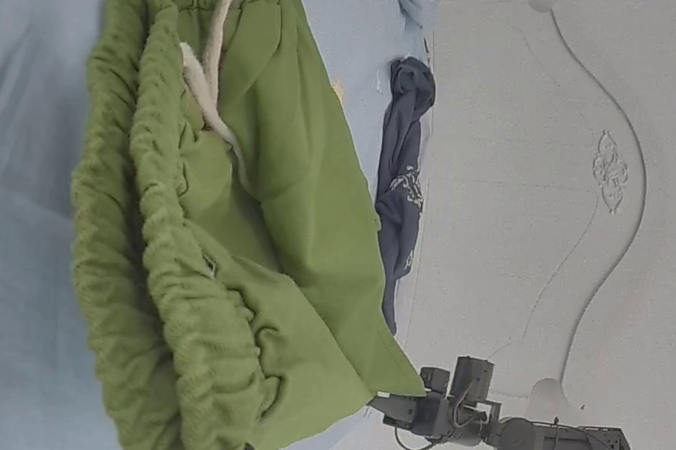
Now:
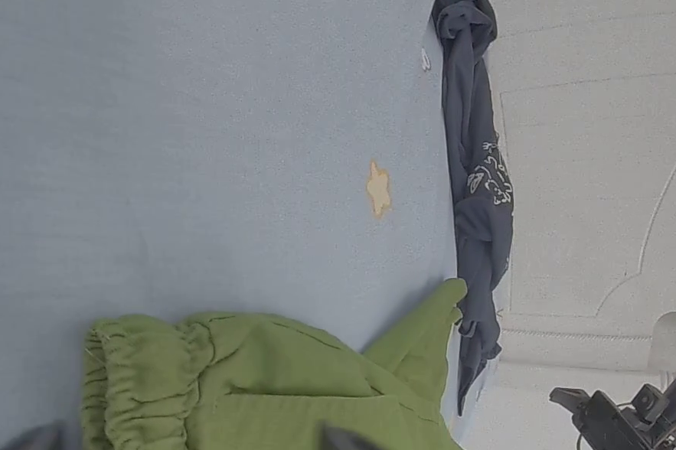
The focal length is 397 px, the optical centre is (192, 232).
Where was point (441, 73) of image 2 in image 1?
[387, 105]
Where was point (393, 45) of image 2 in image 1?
[362, 46]
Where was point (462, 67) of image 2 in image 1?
[403, 114]
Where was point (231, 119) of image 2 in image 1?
out of view
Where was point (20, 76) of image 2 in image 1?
out of view
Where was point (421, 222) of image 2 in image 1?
[356, 155]
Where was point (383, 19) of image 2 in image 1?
[360, 29]
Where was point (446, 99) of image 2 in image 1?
[387, 124]
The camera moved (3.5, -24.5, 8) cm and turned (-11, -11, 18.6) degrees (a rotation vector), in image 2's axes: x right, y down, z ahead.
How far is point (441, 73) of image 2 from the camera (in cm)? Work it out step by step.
Same point in image 1: (387, 105)
Lens distortion: too large to triangulate
Estimated depth ≈ 41.5 cm
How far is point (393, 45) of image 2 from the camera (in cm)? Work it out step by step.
Same point in image 1: (362, 46)
Lens distortion: too large to triangulate
Estimated depth ≈ 29.0 cm
